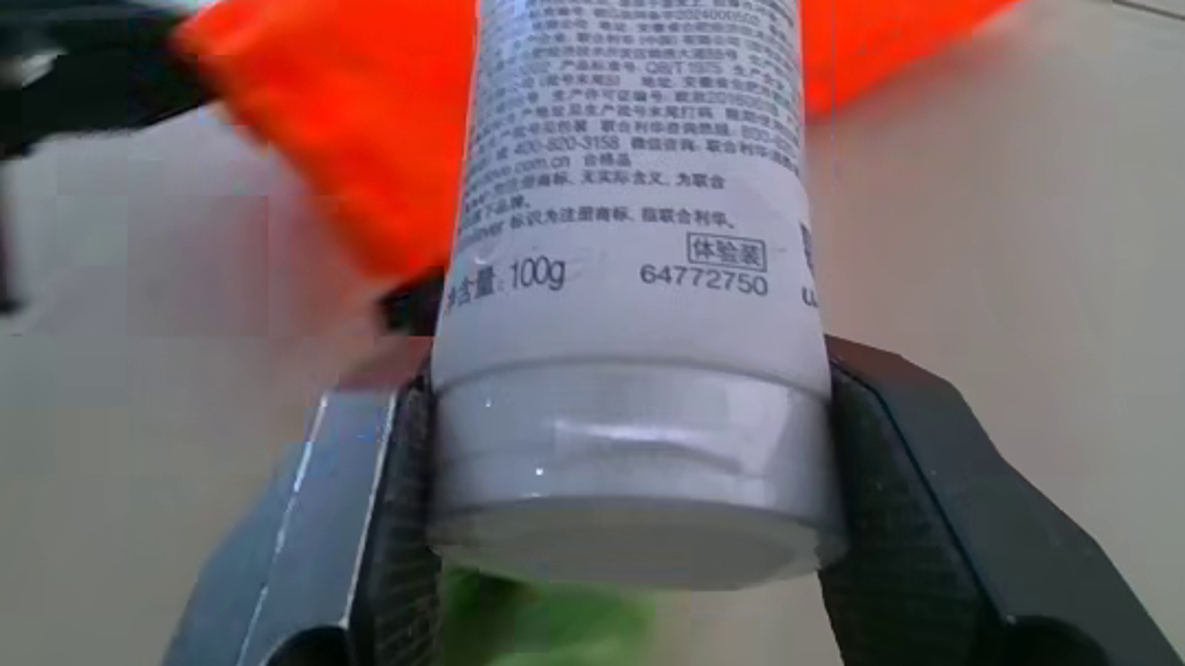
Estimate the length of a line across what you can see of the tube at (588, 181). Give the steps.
Real size ≈ 3.4 cm
Endpoints: (464, 181), (801, 181)
Apparent size = 801 - 464 = 337 px
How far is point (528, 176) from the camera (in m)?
0.087
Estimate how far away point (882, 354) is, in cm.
8.4
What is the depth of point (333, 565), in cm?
6.1
